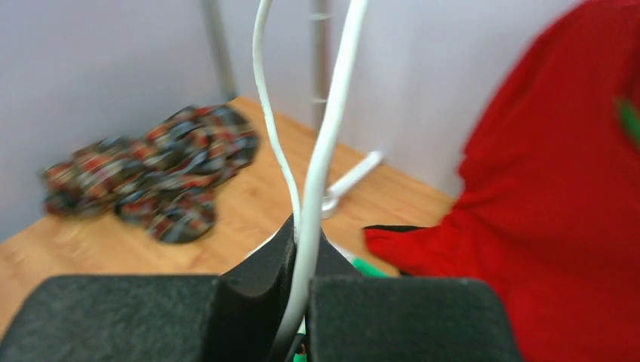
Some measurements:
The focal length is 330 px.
Question: how far between the spot at x=474, y=231 and the spot at x=50, y=263
(in mm)
Answer: 742

Question: What's the distance from my viewpoint to the spot at x=558, y=139 in mm?
Answer: 383

Question: Which is closer: the spot at x=527, y=60, the spot at x=396, y=123?
Answer: spot at x=527, y=60

